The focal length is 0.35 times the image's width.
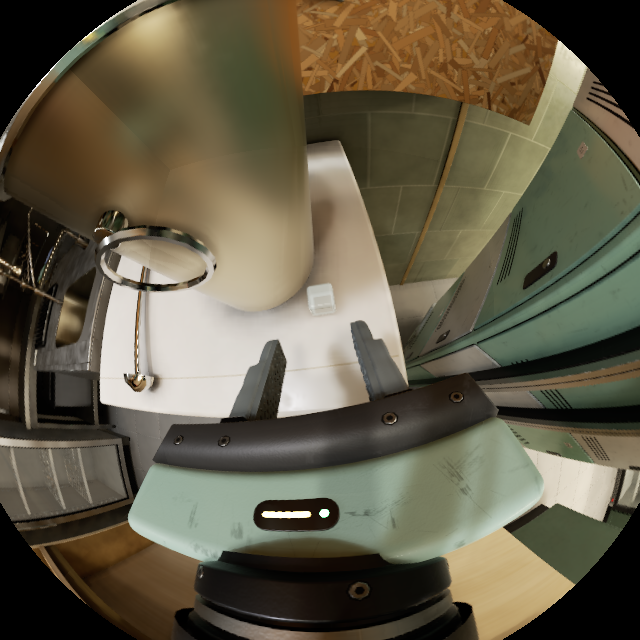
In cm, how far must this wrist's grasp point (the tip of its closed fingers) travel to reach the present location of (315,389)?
9.8

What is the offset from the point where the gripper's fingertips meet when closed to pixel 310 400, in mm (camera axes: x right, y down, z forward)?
(-8, 71, 76)

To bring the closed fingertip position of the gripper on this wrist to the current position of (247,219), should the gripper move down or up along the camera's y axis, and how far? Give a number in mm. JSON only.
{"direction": "up", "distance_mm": 74}

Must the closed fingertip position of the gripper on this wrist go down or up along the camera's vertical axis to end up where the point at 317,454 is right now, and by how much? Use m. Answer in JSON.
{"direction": "down", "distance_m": 0.018}

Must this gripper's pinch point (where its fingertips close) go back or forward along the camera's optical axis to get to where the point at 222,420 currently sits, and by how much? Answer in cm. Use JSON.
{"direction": "back", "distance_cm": 7.2}

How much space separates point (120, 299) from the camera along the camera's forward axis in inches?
12.77

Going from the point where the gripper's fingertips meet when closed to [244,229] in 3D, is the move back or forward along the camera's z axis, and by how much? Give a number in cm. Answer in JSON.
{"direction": "back", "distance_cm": 3.1}

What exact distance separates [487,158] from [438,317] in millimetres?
518

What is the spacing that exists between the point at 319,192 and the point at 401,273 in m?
0.823

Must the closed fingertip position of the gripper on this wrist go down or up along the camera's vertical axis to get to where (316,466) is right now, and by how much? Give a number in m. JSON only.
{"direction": "down", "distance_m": 0.020}

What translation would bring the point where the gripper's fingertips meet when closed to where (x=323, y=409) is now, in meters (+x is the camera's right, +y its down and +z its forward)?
(0.006, 0.080, 0.072)

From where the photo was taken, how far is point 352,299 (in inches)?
10.02

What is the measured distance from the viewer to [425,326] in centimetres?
79.0

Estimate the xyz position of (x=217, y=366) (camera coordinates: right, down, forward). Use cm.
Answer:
(-12.8, 5.8, 25.4)

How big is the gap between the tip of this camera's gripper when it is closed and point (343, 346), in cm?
9.4

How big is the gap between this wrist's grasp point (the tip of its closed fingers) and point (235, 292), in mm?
92

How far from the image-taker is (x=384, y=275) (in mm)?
260

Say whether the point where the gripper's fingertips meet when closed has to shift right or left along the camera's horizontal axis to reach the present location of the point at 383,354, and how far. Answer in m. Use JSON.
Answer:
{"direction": "right", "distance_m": 0.033}

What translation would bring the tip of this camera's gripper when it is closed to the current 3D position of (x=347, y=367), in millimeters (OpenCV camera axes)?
(31, 35, 81)

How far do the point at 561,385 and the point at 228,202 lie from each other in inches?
12.92
